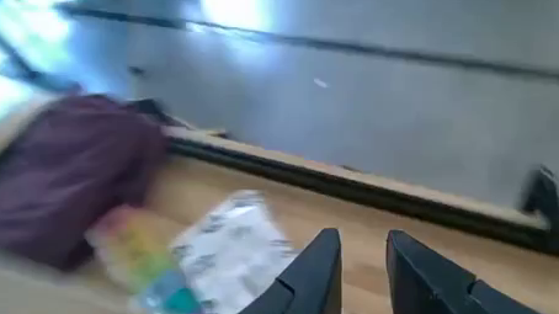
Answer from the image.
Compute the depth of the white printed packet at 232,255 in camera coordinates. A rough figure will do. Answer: About 16 inches.
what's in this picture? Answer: A blurry wrist-camera view of a wooden surface holding a dark maroon cloth-like item, a multicolored object and a white printed packet, with gripper fingers at the bottom.
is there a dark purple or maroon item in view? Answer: Yes, there's a dark maroon item that looks like cloth on the left.
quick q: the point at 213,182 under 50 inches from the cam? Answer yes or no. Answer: Yes
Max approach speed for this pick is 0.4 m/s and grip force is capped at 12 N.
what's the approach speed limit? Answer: 0.4 m/s
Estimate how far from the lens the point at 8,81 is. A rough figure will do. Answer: The point at 8,81 sits about 103 inches away.
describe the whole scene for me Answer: A light wooden surface with a dark edge runs across the frame, with a grey floor-like area beyond it. A dark maroon bundle, a rainbow-colored item and a white packet with grey print sit on the left half. Two black gripper fingers reach in from the bottom, and the image is quite blurry.
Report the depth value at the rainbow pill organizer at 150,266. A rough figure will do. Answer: Roughly 18 inches from the viewpoint.
